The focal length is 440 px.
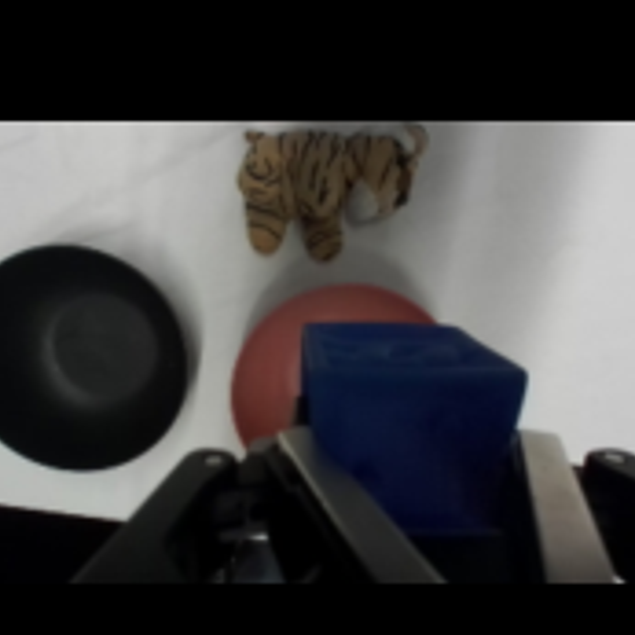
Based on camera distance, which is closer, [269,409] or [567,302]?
[269,409]

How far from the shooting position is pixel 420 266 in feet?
1.271

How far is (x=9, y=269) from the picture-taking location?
1.012ft

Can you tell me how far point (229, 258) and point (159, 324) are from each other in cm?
8.2

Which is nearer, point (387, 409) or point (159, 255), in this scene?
point (387, 409)

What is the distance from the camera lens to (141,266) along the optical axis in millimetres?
370

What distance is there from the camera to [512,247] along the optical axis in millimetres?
391

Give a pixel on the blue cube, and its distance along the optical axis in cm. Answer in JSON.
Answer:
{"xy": [412, 423], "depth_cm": 11.1}

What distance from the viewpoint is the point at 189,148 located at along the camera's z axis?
0.363m

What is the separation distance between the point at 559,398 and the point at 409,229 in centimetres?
20.6

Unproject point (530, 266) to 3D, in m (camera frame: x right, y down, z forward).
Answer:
(0.179, -0.042, 0.394)

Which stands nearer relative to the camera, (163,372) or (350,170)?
(350,170)

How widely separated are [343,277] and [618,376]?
0.862 feet

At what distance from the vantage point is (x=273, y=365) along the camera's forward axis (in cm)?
36.9

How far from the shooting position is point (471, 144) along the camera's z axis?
14.93 inches

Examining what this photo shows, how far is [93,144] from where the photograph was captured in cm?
35.7

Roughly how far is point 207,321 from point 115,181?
0.439ft

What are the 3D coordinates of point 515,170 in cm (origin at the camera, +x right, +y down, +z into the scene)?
(15.9, -11.8, 38.4)
